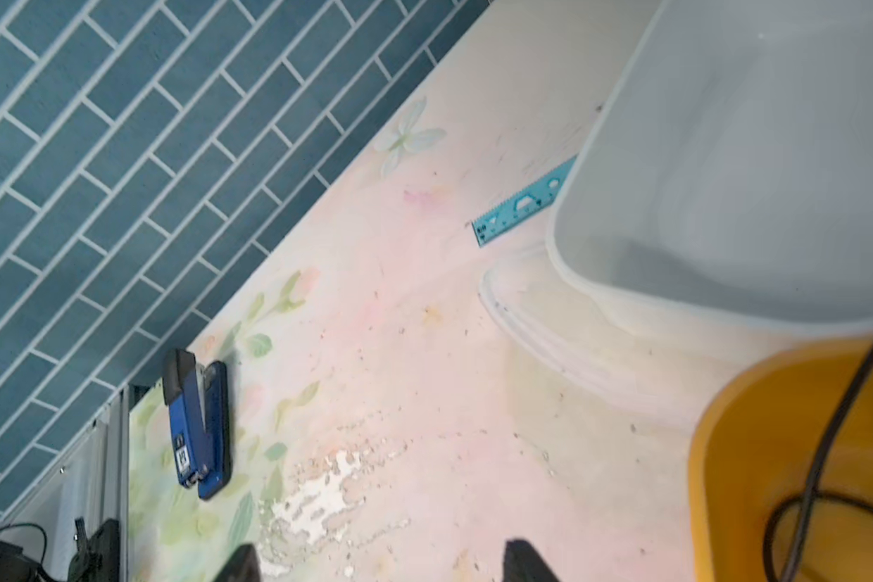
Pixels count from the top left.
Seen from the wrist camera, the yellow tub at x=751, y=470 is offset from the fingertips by 15cm to the right.
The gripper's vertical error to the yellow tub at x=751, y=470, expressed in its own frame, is 5cm down.
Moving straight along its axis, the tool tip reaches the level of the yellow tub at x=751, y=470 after 7cm.
